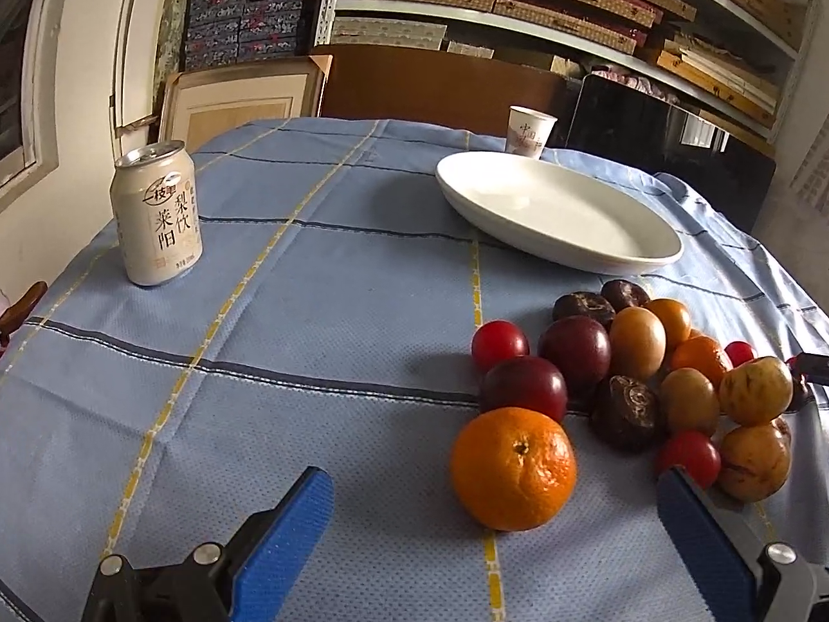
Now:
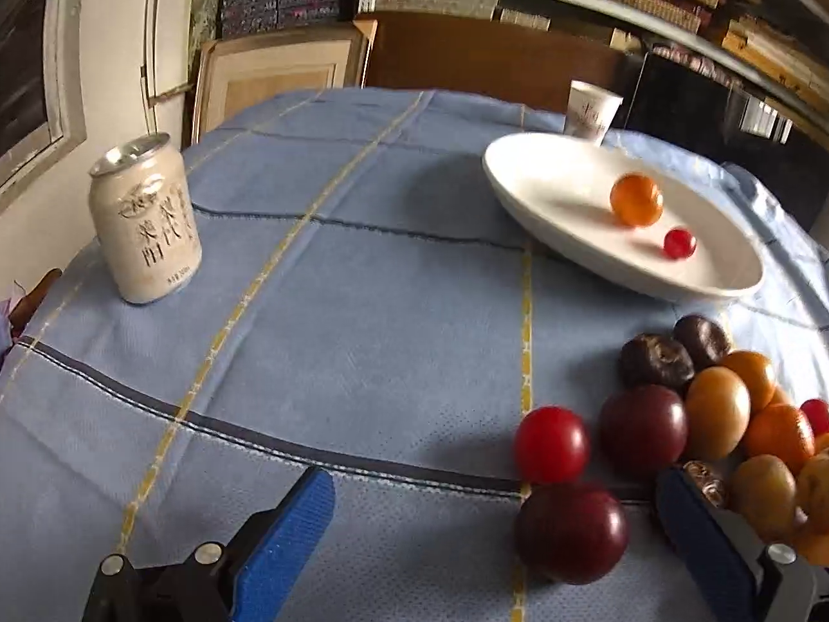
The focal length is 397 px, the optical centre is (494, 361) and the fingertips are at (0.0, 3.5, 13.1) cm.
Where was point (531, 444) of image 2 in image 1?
[482, 346]
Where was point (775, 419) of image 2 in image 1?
[693, 347]
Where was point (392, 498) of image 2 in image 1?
[377, 409]
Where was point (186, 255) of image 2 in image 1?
[193, 245]
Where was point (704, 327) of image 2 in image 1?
[626, 287]
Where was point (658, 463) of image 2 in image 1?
[590, 376]
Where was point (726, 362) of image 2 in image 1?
[644, 306]
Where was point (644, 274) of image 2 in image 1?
[573, 248]
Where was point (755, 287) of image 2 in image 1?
[674, 258]
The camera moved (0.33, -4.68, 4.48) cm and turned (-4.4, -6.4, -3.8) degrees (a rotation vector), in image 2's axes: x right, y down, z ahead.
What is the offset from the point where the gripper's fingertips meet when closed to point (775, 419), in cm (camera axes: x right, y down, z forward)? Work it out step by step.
Same point in image 1: (693, 347)
Lens distortion: too large to triangulate
Estimated depth ≈ 16.6 cm
Right of the camera ≈ 14.5 cm
Down from the camera ≈ 3.0 cm
Offset = (right, down, depth) - fingertips = (14.5, 3.0, 16.6) - (0.0, 3.5, 13.1) = (14.5, -0.5, 3.5) cm
If I closed now, would that point be between the fingertips? no
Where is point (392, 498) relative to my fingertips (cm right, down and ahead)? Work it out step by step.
Same point in image 1: (377, 409)
Lens distortion: small
With the camera's turn undone = (377, 409) rotated by (4.4, 6.4, 3.8) degrees = (423, 371)
Shift in y = 371 - 498 = -127 px
Pixels from centre = 371 - 361 = 10 px
Depth = (focal length × move down - pixels from centre × move ahead) / shift = (397 × (-4.68) - 10 × 4.48) / (-127) = (-1857.96 - 44.8) / (-127) = -1902.76 / (-127) = 15.0 cm
Right of the camera ≈ -4.1 cm
Down from the camera ≈ 5.5 cm
Offset = (right, down, depth) - fingertips = (-4.1, 5.5, 15.0) - (0.0, 3.5, 13.1) = (-4.1, 2.0, 1.9) cm
If I closed now, would that point be between the fingertips? no
